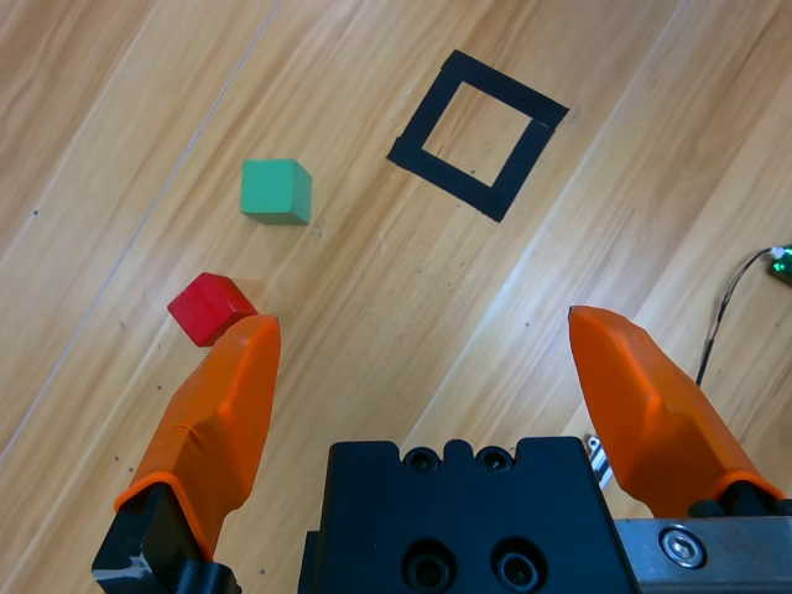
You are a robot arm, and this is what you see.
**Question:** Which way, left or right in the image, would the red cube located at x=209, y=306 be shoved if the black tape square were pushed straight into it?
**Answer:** Left.

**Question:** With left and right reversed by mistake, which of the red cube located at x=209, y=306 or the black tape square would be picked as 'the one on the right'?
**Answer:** The red cube.

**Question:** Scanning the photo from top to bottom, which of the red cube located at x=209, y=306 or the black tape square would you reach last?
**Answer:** The red cube.

